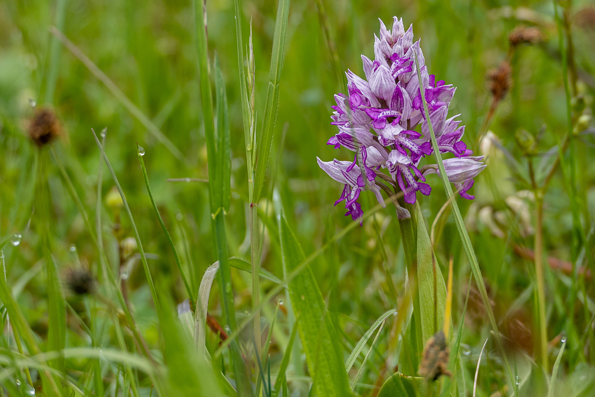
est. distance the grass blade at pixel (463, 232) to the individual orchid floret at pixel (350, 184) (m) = 0.035
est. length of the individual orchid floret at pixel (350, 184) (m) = 0.023
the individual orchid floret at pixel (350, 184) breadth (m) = 0.012
